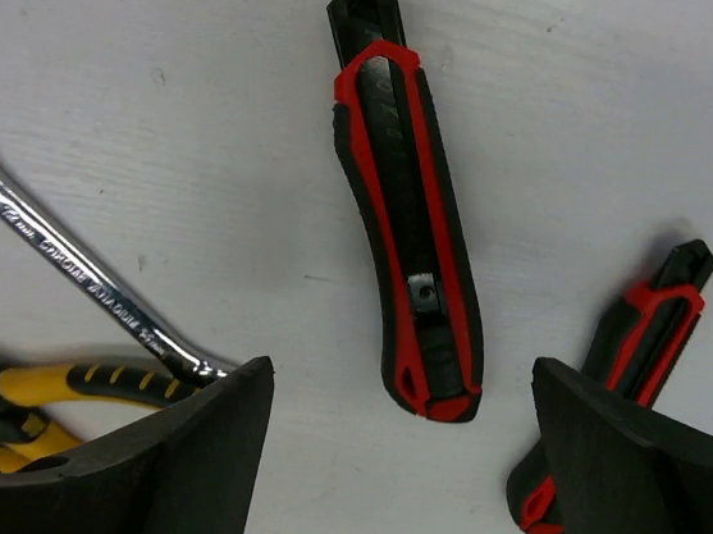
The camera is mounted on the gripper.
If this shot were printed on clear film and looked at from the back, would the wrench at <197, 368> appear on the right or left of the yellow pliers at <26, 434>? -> Left
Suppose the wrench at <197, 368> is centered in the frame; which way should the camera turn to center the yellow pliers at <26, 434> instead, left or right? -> Left
